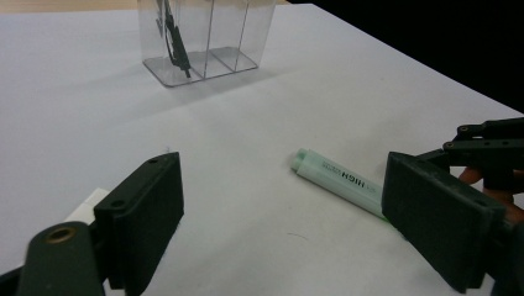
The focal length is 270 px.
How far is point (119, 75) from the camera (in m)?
0.261
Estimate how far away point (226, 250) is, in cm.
16.3
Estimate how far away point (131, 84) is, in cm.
25.6
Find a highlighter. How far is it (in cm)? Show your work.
Location: (336, 179)
Edges: (335, 194), (348, 169)
Span in the image = √((348 − 335)² + (194 − 169)²) = 28 px
True span ≈ 2.3 cm
Distance from the camera = focal length × true span ÷ span in the image = 270 × 2.3 ÷ 28 = 22.2 cm
